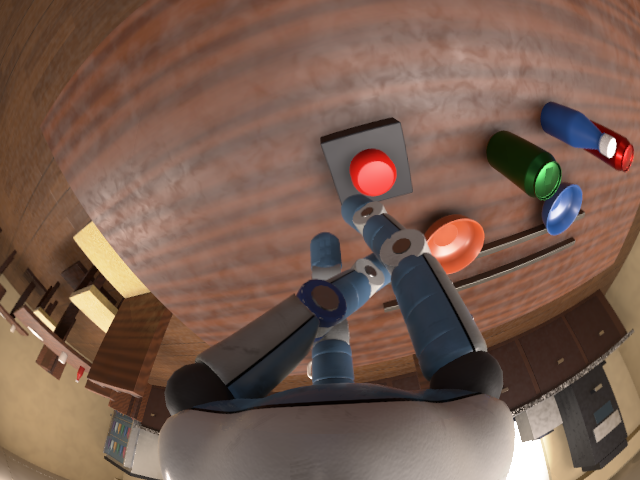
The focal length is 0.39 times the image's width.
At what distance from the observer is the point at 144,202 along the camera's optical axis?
1.159 ft

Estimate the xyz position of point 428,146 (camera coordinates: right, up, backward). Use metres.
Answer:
(0.153, 0.132, -0.309)

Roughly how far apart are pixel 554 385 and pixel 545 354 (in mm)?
448

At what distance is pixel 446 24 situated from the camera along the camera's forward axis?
0.654 feet

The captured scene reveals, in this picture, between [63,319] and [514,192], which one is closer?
[514,192]

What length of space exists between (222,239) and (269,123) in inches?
8.46

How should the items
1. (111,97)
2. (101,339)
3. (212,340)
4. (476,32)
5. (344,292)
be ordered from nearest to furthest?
(344,292) → (476,32) → (111,97) → (212,340) → (101,339)

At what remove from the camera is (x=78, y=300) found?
104.8 cm

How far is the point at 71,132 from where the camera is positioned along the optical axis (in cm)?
25.2

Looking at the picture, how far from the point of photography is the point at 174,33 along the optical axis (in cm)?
20.0

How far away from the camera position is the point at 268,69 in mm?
247

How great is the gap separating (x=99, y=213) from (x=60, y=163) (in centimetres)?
14.7

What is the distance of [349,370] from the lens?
0.10 metres

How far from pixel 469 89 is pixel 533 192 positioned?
0.532 feet

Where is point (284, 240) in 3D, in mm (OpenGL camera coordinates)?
(-59, -1, -408)

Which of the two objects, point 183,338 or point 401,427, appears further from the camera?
point 183,338

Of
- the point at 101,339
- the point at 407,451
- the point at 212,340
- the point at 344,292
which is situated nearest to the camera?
the point at 407,451

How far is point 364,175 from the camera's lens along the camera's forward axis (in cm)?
26.7

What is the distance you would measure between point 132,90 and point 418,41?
0.40 m

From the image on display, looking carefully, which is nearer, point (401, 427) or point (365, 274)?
point (401, 427)

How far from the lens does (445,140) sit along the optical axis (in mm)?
302

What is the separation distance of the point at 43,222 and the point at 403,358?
3811 millimetres

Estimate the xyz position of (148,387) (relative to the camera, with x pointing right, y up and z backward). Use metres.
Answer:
(-1.913, -1.646, -1.942)
